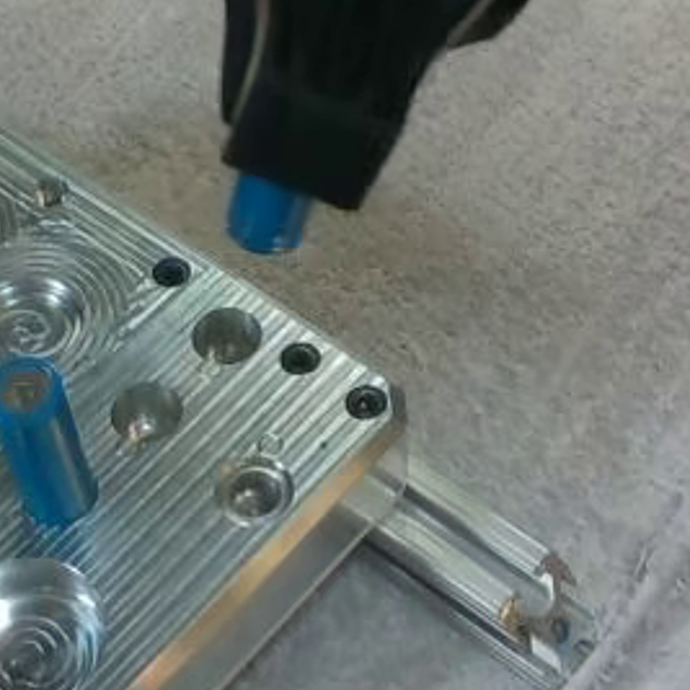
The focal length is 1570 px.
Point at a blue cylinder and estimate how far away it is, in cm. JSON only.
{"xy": [24, 394], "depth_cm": 35.2}
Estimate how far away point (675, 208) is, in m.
0.494
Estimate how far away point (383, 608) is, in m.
0.428
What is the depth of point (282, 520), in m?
0.381
